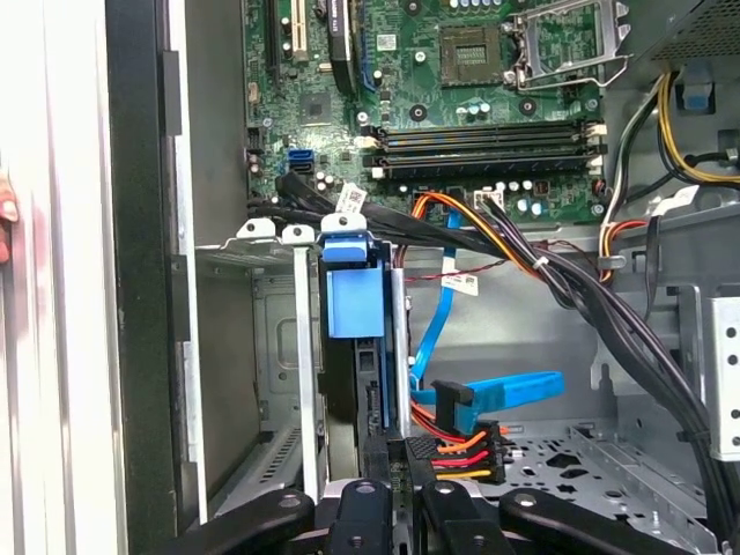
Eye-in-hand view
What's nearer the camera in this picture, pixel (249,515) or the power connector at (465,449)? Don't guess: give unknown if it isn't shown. pixel (249,515)
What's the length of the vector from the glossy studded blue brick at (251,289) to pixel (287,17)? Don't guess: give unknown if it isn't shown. unknown
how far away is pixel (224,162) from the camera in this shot approximately 10.5 inches
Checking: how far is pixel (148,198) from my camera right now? approximately 6.4 inches
